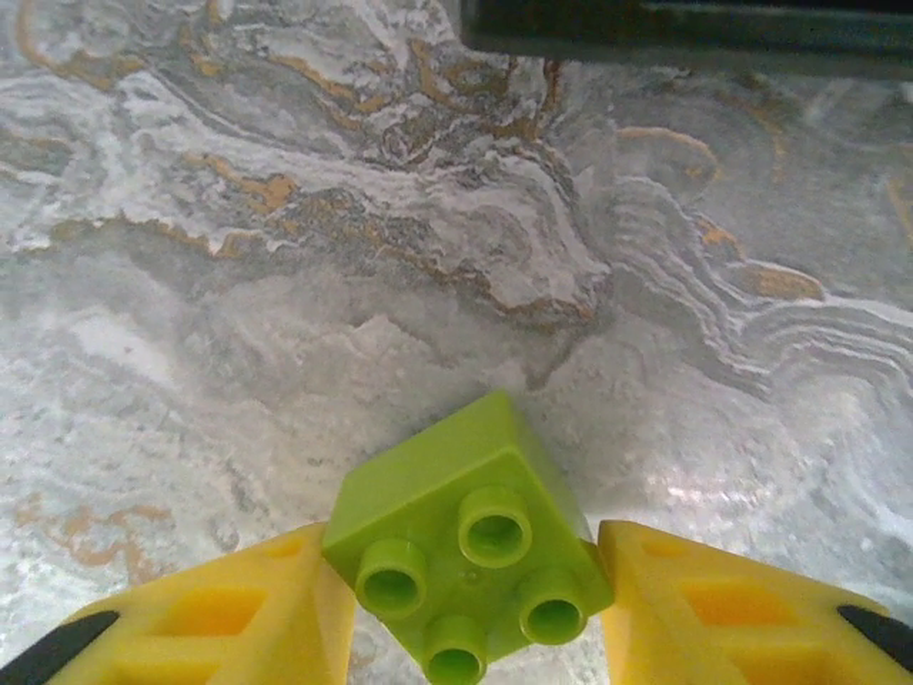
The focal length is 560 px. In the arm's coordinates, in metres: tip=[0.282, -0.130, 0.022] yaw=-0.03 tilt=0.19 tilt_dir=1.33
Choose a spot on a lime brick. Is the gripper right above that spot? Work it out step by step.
Lime brick: at (464, 550)
Spot straight below the gripper: (471, 554)
Offset right in the image ≈ -0.002 m
Offset up in the image ≈ 0.013 m
Image right, in the arm's axes = (cos(yaw), sin(yaw)) = (cos(-0.03), sin(-0.03)) = (1.000, -0.030)
Image up, in the arm's axes = (-sin(yaw), cos(yaw)) = (0.030, 1.000)
Move = offset right × image right + offset up × image up = -0.002 × (1.000, -0.030) + 0.013 × (0.030, 1.000) = (-0.002, 0.013) m
Goal = tip + move = (0.282, -0.130) + (-0.002, 0.013) = (0.280, -0.117) m
Length of the move = √((-0.002)² + 0.013²) = 0.013 m
Lined up (within 0.02 m)? 0.013 < 0.02, so yes
